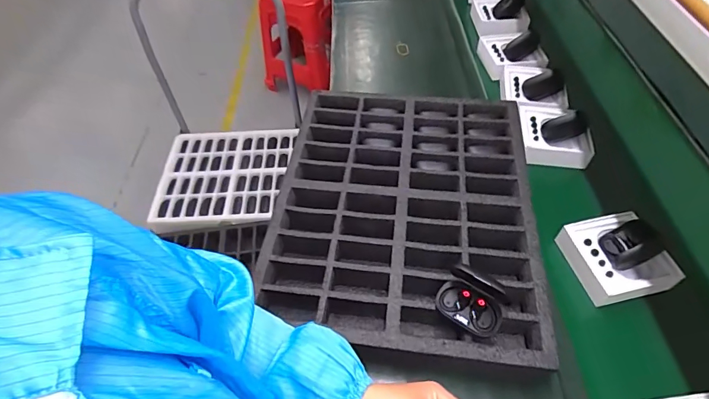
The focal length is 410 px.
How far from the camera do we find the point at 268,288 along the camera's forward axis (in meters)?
0.607

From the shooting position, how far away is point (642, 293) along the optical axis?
25.47 inches

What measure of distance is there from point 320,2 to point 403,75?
977mm

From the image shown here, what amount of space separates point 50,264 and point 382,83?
3.550ft

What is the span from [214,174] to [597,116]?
4.267ft

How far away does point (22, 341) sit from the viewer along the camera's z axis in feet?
0.518

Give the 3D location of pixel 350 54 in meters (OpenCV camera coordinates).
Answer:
(-0.013, -0.426, 1.189)

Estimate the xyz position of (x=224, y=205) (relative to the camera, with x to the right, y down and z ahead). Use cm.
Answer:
(-47.3, 2.3, 147.0)

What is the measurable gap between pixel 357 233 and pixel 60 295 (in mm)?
512

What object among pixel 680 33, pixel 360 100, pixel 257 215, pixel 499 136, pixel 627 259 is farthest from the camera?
pixel 257 215

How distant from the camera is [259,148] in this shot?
1.668 metres

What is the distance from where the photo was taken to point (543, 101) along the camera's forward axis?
3.081 ft

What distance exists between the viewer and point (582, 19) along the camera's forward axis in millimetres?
1517

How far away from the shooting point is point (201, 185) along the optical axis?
5.080ft

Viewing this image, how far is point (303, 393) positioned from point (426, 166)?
0.497 metres

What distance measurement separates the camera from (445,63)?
1292 mm

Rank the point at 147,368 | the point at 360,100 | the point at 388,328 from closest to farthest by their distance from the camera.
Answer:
the point at 147,368
the point at 388,328
the point at 360,100

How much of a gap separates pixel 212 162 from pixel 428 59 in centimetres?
94.3

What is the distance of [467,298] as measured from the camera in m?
0.560

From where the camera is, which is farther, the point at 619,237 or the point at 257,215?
the point at 257,215

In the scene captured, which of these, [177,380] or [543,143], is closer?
[177,380]

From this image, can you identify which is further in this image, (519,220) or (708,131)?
(708,131)

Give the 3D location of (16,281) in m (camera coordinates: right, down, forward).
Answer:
(-0.144, 0.035, 0.172)
